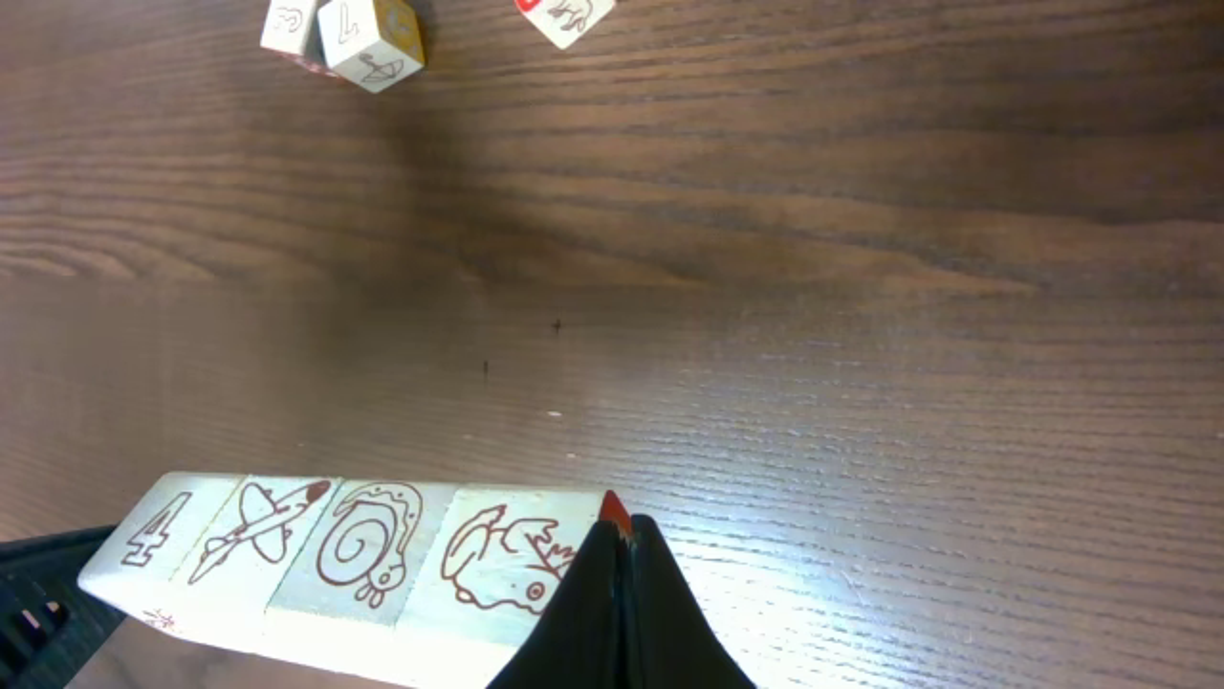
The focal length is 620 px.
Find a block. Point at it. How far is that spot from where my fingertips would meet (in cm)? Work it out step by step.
Where the fingertips would meet: at (604, 570), depth ≈ 9.5 cm
Block: at (371, 31), depth ≈ 25.4 cm
Forward = object depth - fingertip depth = 25.4 - 9.5 = 15.9 cm
Right of the fingertips ≈ -9.6 cm
Down from the fingertips ≈ -16.2 cm
Straight-line distance = √(forward² + right² + down²) = √(15.9² + (-9.6)² + (-16.2)²) = 24.6 cm
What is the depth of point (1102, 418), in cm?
17.5
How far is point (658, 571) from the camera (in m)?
0.07
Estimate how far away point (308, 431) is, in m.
0.30
